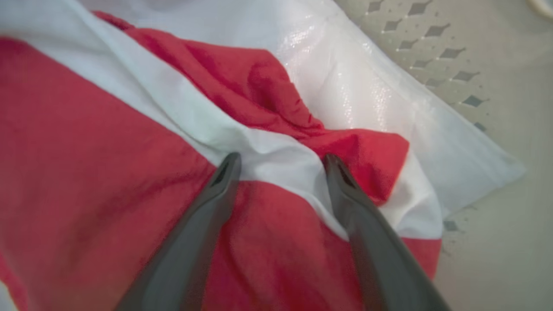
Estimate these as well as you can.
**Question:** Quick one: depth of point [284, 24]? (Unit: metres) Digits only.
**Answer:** 0.116

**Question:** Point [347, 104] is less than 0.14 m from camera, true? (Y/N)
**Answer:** Y.

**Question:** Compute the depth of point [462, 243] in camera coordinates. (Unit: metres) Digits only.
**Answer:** 0.096

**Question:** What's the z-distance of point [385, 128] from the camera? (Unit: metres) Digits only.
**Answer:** 0.108

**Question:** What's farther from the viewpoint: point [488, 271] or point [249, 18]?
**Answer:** point [249, 18]

